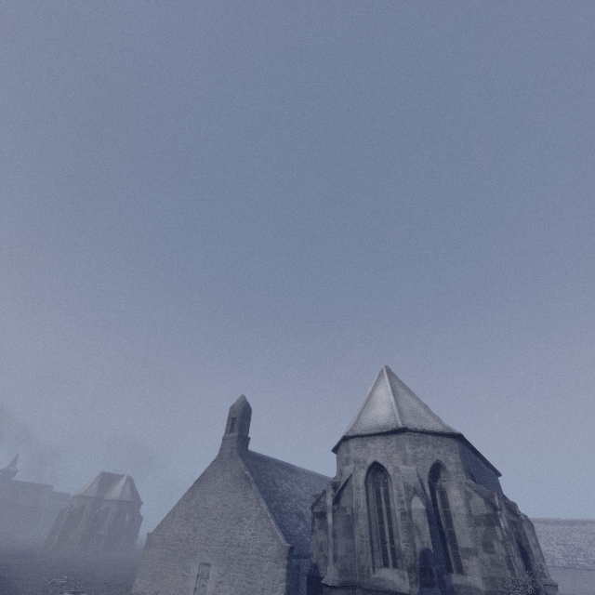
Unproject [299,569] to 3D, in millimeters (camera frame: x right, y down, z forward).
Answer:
(129, 15053, 16469)

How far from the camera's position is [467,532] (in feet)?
37.4

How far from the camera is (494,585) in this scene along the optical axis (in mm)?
10445

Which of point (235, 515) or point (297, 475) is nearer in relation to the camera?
point (235, 515)

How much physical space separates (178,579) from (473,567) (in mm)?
18790

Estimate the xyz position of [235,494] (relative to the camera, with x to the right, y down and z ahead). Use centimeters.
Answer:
(-426, 1355, 2050)

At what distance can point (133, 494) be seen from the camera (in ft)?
207

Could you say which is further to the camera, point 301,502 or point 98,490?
point 98,490

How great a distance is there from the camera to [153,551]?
21.9m

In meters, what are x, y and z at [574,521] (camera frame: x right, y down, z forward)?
(46.02, 37.20, 49.50)

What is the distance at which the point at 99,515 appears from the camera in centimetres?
5575

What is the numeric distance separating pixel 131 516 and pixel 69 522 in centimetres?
1006

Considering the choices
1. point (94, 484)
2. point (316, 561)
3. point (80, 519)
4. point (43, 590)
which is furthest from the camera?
point (94, 484)

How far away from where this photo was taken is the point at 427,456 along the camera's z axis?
12.8m

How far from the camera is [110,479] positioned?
61812 millimetres

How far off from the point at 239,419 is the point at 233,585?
9.85 metres

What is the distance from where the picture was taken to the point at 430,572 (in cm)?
962

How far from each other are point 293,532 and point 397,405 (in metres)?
11.3

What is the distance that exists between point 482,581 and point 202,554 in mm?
17170

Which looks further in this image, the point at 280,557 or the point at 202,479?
the point at 202,479

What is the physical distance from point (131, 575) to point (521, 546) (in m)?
33.9

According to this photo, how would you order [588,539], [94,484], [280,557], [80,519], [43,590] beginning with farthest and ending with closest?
[94,484]
[80,519]
[588,539]
[43,590]
[280,557]

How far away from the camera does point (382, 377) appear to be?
17500 millimetres
